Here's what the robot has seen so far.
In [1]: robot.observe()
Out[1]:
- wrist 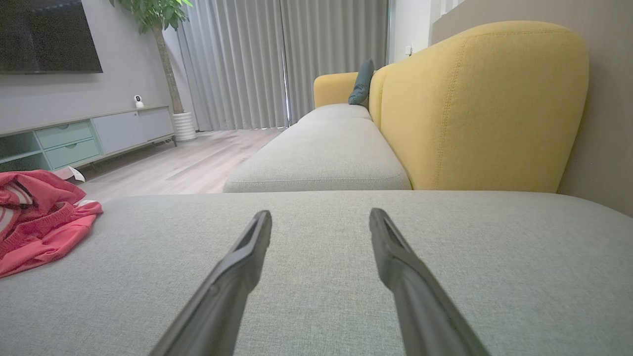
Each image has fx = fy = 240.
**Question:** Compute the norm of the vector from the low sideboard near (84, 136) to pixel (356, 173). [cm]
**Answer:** I'd say 243 cm.

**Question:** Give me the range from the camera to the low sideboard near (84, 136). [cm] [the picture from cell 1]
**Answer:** Maybe 194 cm.

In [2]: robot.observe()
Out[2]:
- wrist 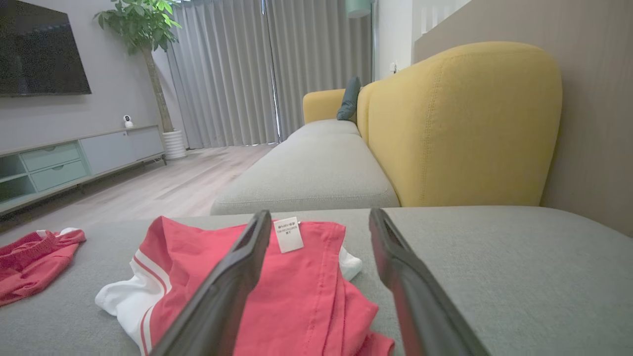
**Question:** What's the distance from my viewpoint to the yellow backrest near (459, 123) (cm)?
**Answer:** Maybe 51 cm.

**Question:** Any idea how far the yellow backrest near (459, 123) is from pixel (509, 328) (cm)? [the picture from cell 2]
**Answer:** Roughly 43 cm in a straight line.

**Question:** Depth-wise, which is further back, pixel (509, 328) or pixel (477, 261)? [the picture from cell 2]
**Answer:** Pixel (477, 261) is more distant.

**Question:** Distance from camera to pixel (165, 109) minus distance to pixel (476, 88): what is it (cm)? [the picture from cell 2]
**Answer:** Close to 274 cm.

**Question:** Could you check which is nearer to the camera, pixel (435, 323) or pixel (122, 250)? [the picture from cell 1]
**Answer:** Pixel (435, 323) is closest.

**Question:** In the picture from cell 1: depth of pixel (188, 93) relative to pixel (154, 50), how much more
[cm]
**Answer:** by 74 cm

